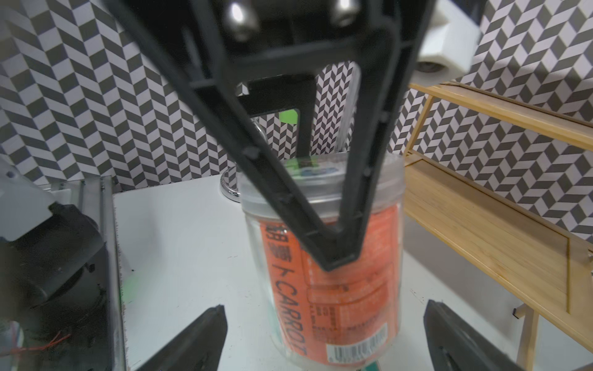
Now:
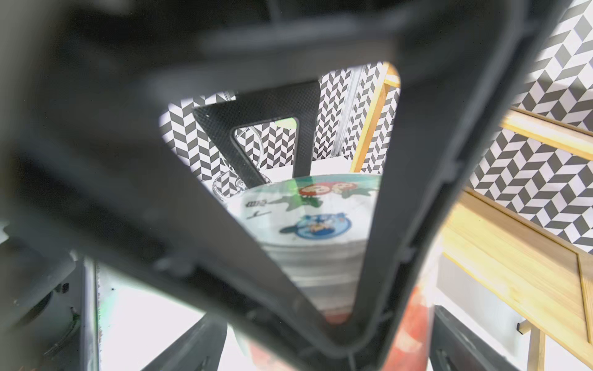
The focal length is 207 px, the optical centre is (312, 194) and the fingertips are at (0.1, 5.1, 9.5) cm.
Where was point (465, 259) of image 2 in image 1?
[456, 240]
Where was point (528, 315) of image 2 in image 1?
[510, 287]
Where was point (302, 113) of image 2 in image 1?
[302, 105]
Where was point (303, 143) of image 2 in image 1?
[303, 130]
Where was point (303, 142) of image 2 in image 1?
[303, 129]
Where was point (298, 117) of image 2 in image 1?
[299, 108]
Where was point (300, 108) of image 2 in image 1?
[300, 100]
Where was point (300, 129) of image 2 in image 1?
[301, 119]
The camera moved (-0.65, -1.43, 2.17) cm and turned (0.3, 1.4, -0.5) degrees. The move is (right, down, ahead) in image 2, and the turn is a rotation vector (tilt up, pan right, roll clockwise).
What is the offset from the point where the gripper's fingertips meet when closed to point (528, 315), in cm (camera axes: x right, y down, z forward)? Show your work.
Same point in image 1: (510, 287)
Lens distortion: small
Corrected for the turn = (510, 287) rotated by (-0.3, -1.4, 0.5) degrees = (500, 288)
Shift in x = 500 - 528 = -28 px
Pixels from centre = 500 - 312 = 188 px
Depth = (focal length × move right - pixels from centre × move ahead) / shift = (207 × (-0.65) - 188 × 2.17) / (-28) = (-134.55 - 407.96) / (-28) = -542.51 / (-28) = 19.4 cm
Right of the camera ≈ 20.3 cm
Down from the camera ≈ 10.6 cm
From the fingertips = (right, down, depth) - fingertips = (20.3, 10.6, 19.4) - (0.1, 5.1, 9.5) = (20.2, 5.5, 9.9) cm
Between the fingers? no
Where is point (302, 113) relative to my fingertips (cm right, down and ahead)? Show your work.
Same point in image 1: (302, 105)
Lens distortion: small, but non-square pixels can throw off triangulation
Estimated depth ≈ 9.9 cm
Right of the camera ≈ -0.5 cm
Down from the camera ≈ -3.6 cm
From the fingertips = (right, down, depth) - fingertips = (-0.5, -3.6, 9.9) - (0.1, 5.1, 9.5) = (-0.6, -8.7, 0.4) cm
Between the fingers? no
